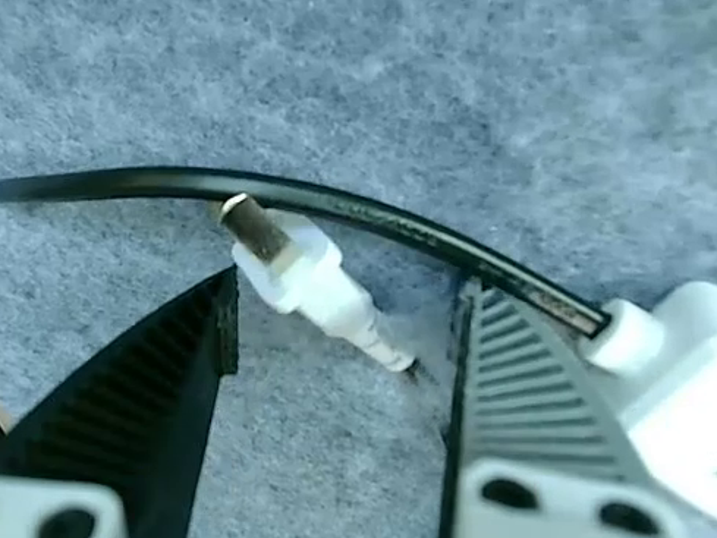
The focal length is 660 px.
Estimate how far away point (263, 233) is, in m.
0.124
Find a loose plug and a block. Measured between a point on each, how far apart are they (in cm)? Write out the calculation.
Loose plug: at (307, 269), depth ≈ 12.3 cm
Block: at (695, 358), depth ≈ 10.6 cm
Gap across the image ≈ 6.3 cm
Depth gap = 12.3 - 10.6 = 1.7 cm
Distance = √(gap across the image² + depth gap²) = √(6.3² + 1.7²) = 6.5 cm
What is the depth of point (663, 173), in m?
0.105
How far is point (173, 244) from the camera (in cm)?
14.5
